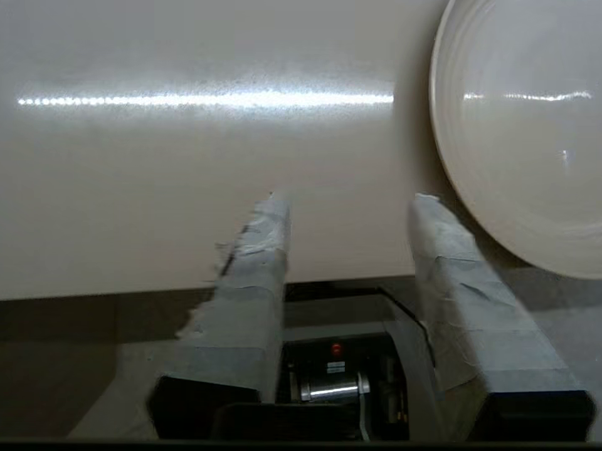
For the surface at (116, 31) and the surface at (580, 74), whose distance to the camera is larger?
The surface at (580, 74)
how far apart the surface at (580, 74) and the surface at (68, 290)
Answer in cm. Roughly is fine.
Approx. 33 cm
Give the depth of the surface at (300, 240) relative to the camera. Answer in cm. Roughly is fine.
Approx. 23 cm
Compute the depth of the surface at (301, 145) in camera coordinates. Answer in cm. Roughly is fine.
Approx. 23 cm
